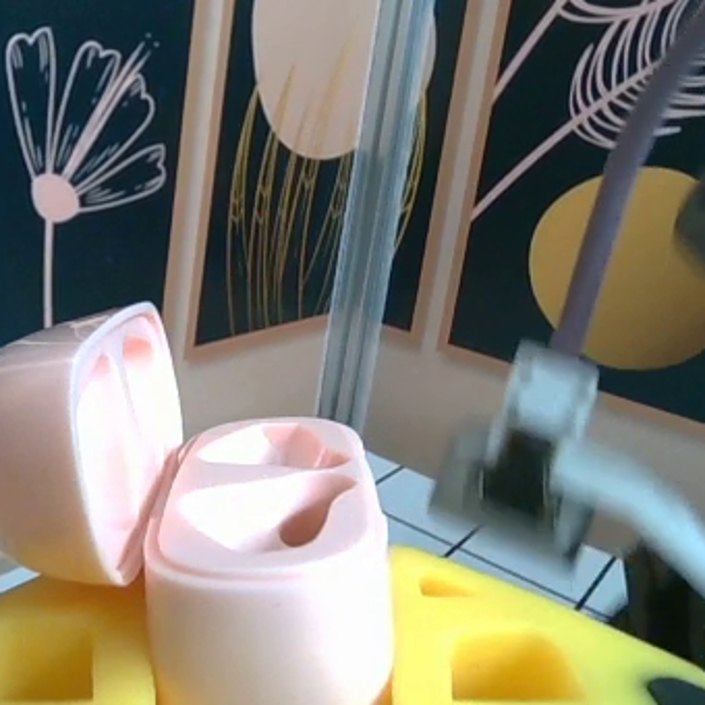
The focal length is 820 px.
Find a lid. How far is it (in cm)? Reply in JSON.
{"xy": [67, 426], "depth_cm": 6.5}
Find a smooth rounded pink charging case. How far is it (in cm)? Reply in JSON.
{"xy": [251, 525], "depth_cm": 7.3}
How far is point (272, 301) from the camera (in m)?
0.781
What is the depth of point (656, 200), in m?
0.696
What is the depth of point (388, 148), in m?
0.825
